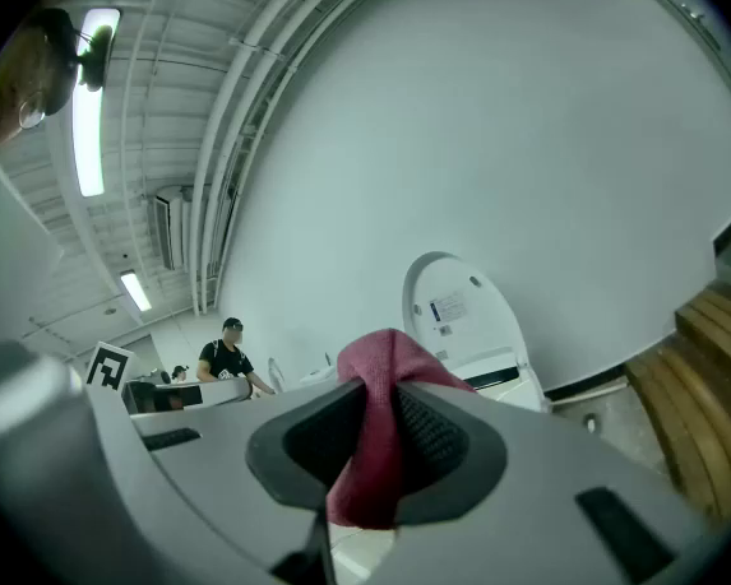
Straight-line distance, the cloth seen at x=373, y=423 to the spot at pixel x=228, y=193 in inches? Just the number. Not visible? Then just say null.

95.7

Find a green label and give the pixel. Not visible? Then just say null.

null

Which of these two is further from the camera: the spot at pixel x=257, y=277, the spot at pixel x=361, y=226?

spot at pixel x=257, y=277

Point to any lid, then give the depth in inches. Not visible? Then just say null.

x=457, y=312, 27.3 inches

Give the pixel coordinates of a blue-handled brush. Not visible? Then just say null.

null

